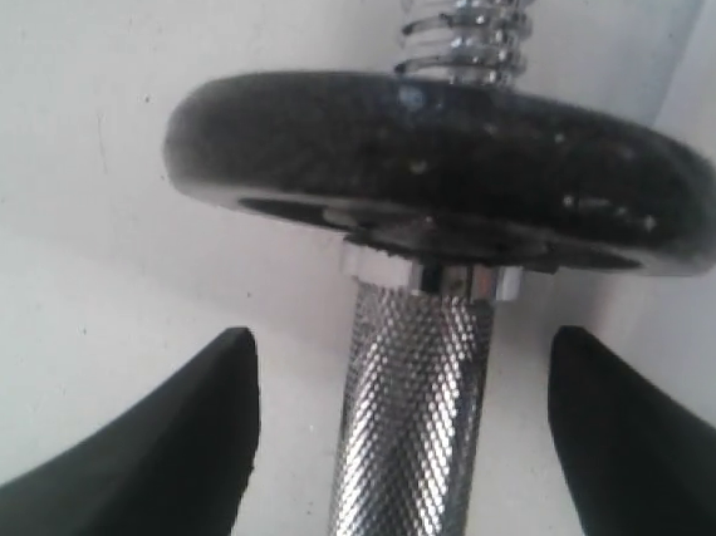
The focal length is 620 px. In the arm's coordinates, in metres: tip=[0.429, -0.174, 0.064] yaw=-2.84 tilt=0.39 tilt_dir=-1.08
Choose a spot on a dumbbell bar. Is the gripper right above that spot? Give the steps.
Dumbbell bar: at (411, 437)
Going straight down, the gripper lands at: (404, 371)
Error right in the picture ≈ 0.002 m
Error up in the picture ≈ -0.007 m
Picture right, in the arm's axes = (cos(yaw), sin(yaw)) = (cos(-2.84), sin(-2.84)) = (-0.955, -0.297)
Picture up, in the arm's axes = (-sin(yaw), cos(yaw)) = (0.297, -0.955)
Move = error right × picture right + error up × picture up = 0.002 × (-0.955, -0.297) + (-0.007) × (0.297, -0.955) = (-0.004, 0.006) m
New position = tip + move = (0.429, -0.174) + (-0.004, 0.006) = (0.425, -0.168) m
Length of the move = √((-0.004)² + 0.006²) = 0.007 m
Lined up (within 0.02 m)? 0.007 < 0.02, so yes
